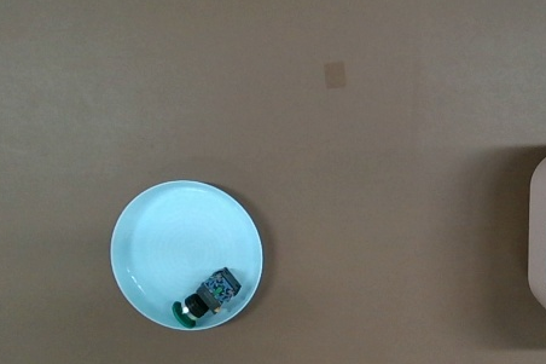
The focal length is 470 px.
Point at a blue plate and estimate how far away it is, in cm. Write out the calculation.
Location: (183, 231)
Edges: (111, 255), (262, 255)
Span in the image = 262 − 111 = 151 px
Real span ≈ 18.7 cm
Depth = focal length × real span ÷ span in the image = 470 × 18.7 ÷ 151 = 58.2 cm
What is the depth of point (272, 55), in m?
0.55
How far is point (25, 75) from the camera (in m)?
0.56
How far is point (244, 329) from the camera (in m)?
0.60
